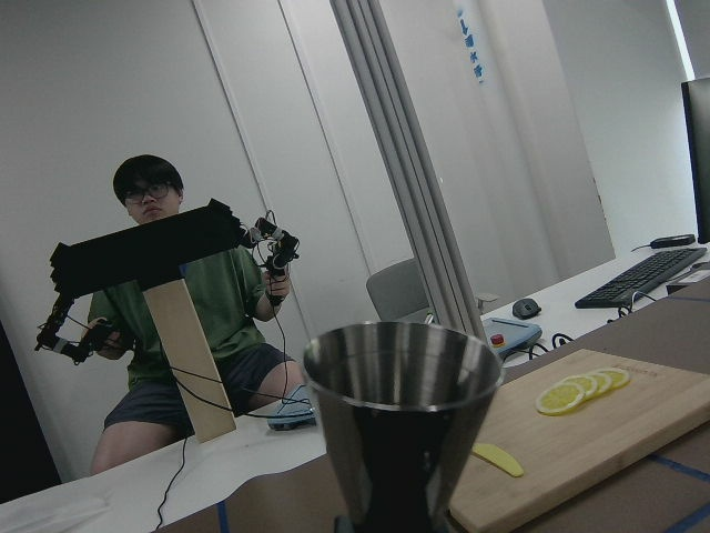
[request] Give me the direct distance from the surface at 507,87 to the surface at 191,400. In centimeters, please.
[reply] 223.8
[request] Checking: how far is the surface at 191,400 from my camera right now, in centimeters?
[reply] 123.6
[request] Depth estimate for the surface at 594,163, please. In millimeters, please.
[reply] 2409
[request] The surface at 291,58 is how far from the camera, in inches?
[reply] 104.9
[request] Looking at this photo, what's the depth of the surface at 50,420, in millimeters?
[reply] 2296
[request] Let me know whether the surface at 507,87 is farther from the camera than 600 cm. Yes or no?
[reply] no
